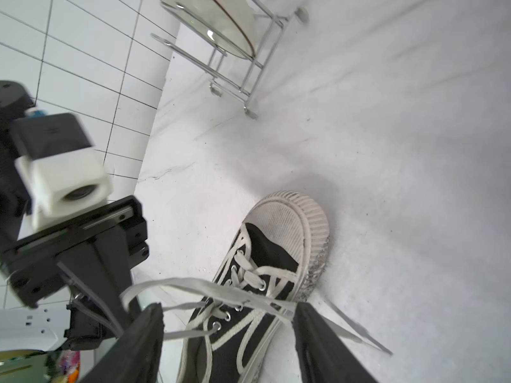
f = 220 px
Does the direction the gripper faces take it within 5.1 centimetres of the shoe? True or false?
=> False.
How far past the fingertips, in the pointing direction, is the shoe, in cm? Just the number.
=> 9.0
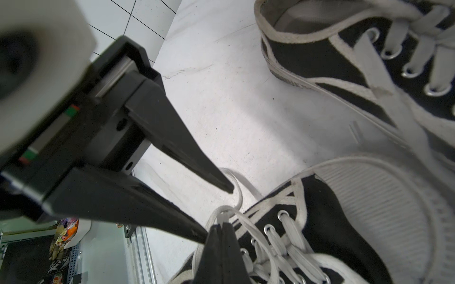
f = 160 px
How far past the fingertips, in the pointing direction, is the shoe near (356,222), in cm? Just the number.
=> 1.1
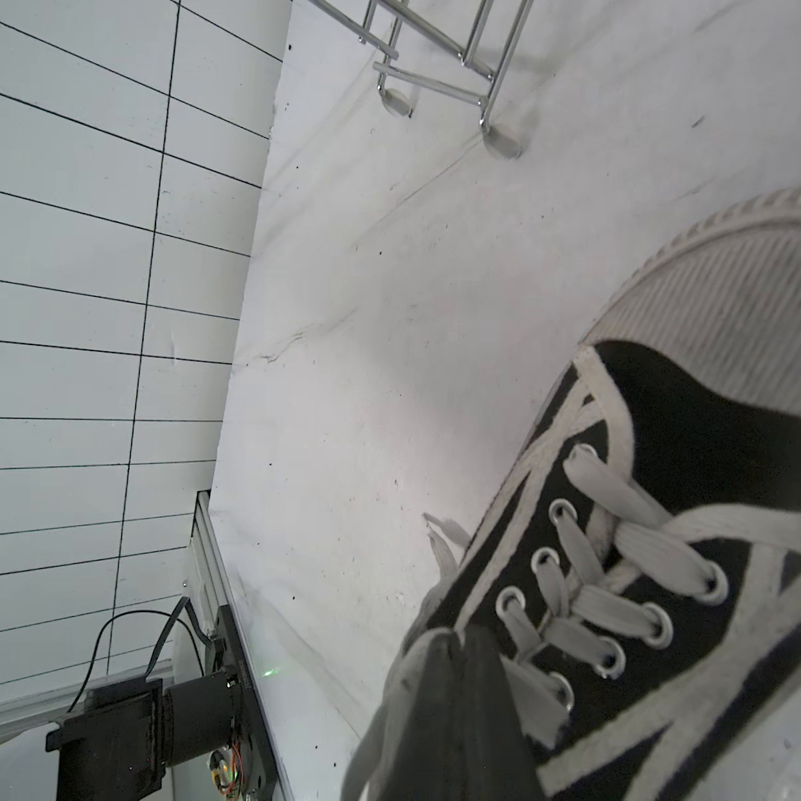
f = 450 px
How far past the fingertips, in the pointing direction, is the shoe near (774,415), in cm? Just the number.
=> 2.2
